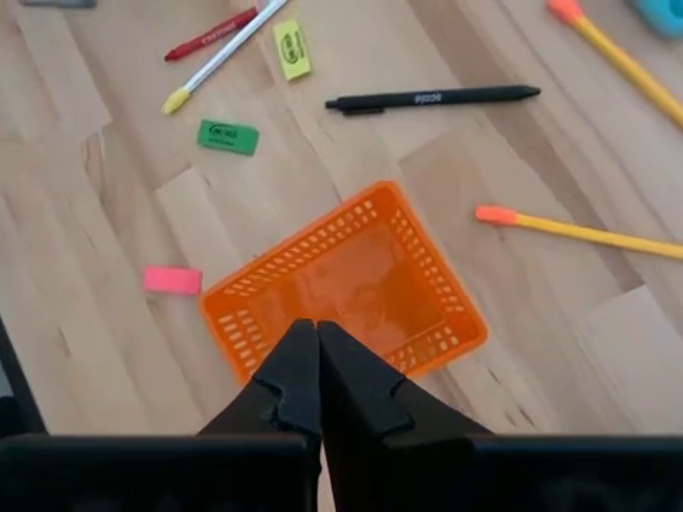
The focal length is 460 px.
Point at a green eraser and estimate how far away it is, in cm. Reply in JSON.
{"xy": [224, 135], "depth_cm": 37.1}
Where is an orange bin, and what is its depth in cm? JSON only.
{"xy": [359, 275], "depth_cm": 34.1}
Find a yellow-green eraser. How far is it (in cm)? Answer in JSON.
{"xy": [289, 37], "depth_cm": 35.7}
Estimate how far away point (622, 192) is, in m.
0.294
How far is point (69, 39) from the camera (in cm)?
42.3
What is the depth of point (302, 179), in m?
0.356
